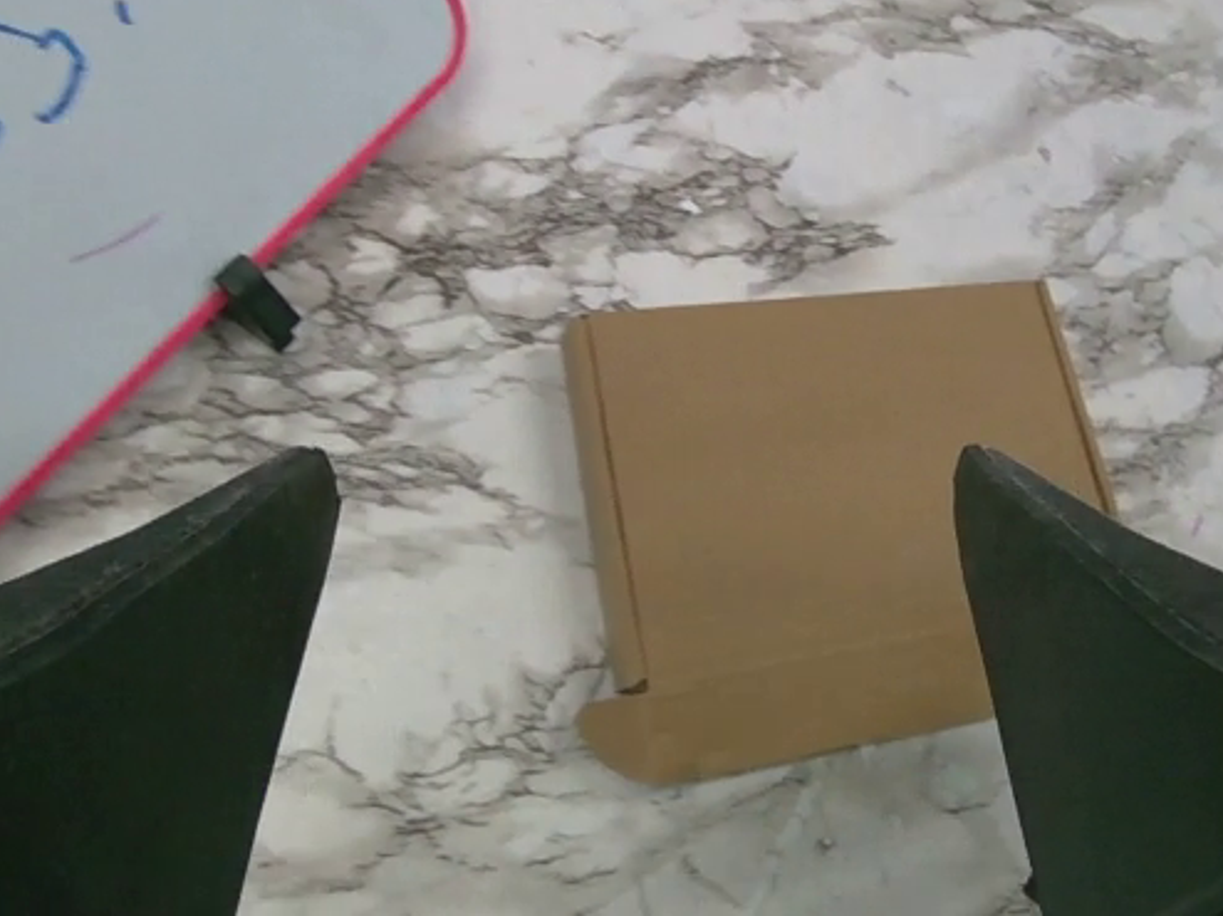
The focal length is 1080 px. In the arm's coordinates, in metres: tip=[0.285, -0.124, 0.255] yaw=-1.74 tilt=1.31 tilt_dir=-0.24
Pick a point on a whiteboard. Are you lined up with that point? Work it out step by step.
Whiteboard: at (45, 1)
Going straight down, the gripper lands at: (483, 677)
Error right in the picture ≈ -0.145 m
Error up in the picture ≈ 0.166 m
Picture right, in the arm's axes = (cos(yaw), sin(yaw)) = (cos(-1.74), sin(-1.74)) = (-0.168, -0.986)
Picture up, in the arm's axes = (-sin(yaw), cos(yaw)) = (0.986, -0.168)
Move = error right × picture right + error up × picture up = -0.145 × (-0.168, -0.986) + 0.166 × (0.986, -0.168) = (0.188, 0.115) m
Goal = tip + move = (0.285, -0.124) + (0.188, 0.115) = (0.473, -0.009) m
Length of the move = √(0.188² + 0.115²) = 0.220 m
Lined up (within 0.02 m)? 0.220 ≥ 0.02, so no
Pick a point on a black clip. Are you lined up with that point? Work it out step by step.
Black clip: at (256, 308)
Going straight down, the gripper lands at: (483, 677)
Error right in the picture ≈ -0.087 m
Error up in the picture ≈ 0.113 m
Picture right, in the arm's axes = (cos(yaw), sin(yaw)) = (cos(-1.74), sin(-1.74)) = (-0.168, -0.986)
Picture up, in the arm's axes = (-sin(yaw), cos(yaw)) = (0.986, -0.168)
Move = error right × picture right + error up × picture up = -0.087 × (-0.168, -0.986) + 0.113 × (0.986, -0.168) = (0.126, 0.067) m
Goal = tip + move = (0.285, -0.124) + (0.126, 0.067) = (0.411, -0.057) m
Length of the move = √(0.126² + 0.067²) = 0.143 m
Lined up (within 0.02 m)? 0.143 ≥ 0.02, so no
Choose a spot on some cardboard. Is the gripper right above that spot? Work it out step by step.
Cardboard: at (781, 419)
Going straight down, the gripper lands at: (483, 677)
Error right in the picture ≈ 0.097 m
Error up in the picture ≈ 0.090 m
Picture right, in the arm's axes = (cos(yaw), sin(yaw)) = (cos(-1.74), sin(-1.74)) = (-0.168, -0.986)
Picture up, in the arm's axes = (-sin(yaw), cos(yaw)) = (0.986, -0.168)
Move = error right × picture right + error up × picture up = 0.097 × (-0.168, -0.986) + 0.090 × (0.986, -0.168) = (0.072, -0.111) m
Goal = tip + move = (0.285, -0.124) + (0.072, -0.111) = (0.357, -0.235) m
Length of the move = √(0.072² + (-0.111)²) = 0.132 m
Lined up (within 0.02 m)? 0.132 ≥ 0.02, so no
